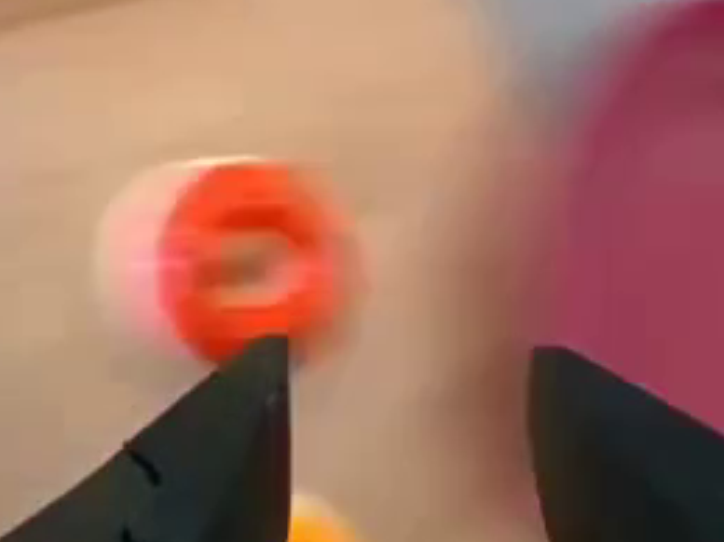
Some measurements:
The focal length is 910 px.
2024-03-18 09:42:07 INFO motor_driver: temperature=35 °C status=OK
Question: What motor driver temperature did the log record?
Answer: The log recorded a motor driver temperature of 35 °C.

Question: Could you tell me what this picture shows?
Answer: It's a blurry close-up of a tan surface with a ring-shaped object, a big rounded item at one side, and two dark gripper fingers reaching in from below.

Question: Determine the distance from the spot at pixel (x=521, y=507) to the red donut at (x=241, y=258). Give it in centimeters.
Answer: 9.1

Question: hey which is further back, the spot at pixel (x=621, y=476) or the spot at pixel (x=521, y=507)
Answer: spot at pixel (x=521, y=507)

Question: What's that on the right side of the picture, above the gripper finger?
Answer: It's a large, rounded, magenta-pink object, too blurry to name for certain.

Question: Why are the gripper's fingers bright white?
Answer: They're dark, not white.

